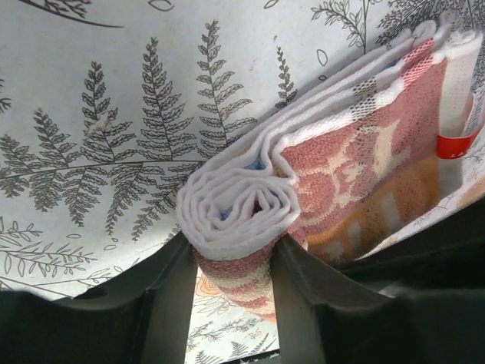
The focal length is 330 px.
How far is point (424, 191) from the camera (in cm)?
20.1
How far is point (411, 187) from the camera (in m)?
0.195
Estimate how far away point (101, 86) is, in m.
0.097
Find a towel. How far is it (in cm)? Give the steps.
Position in the image: (344, 167)
Opposite edges: (202, 269), (472, 75)
Apparent size = sqrt((472 - 202)**2 + (269 - 75)**2) = 332 px
Physical size ~ 15.2 cm
Depth = focal length * physical size / apparent size = 330 * 15.2 / 332 = 15.1 cm
